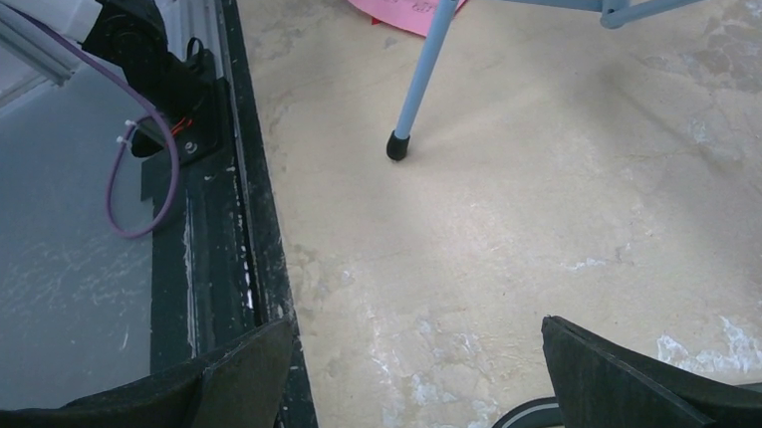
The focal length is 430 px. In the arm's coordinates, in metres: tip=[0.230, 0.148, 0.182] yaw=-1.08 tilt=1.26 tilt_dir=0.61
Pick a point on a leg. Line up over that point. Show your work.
Leg: pixel (398, 140)
Spot straight below the gripper: (503, 393)
Offset right in the image ≈ -0.069 m
Offset up in the image ≈ 0.215 m
Image right, in the arm's axes = (cos(yaw), sin(yaw)) = (cos(-1.08), sin(-1.08)) = (0.471, -0.882)
Image up, in the arm's axes = (-sin(yaw), cos(yaw)) = (0.882, 0.471)
Move = offset right × image right + offset up × image up = -0.069 × (0.471, -0.882) + 0.215 × (0.882, 0.471) = (0.157, 0.162) m
Target = tip + move = (0.230, 0.148) + (0.157, 0.162) = (0.387, 0.310) m
Distance to move = √(0.157² + 0.162²) = 0.226 m
Already lined up (within 0.02 m)? 0.226 ≥ 0.02, so no
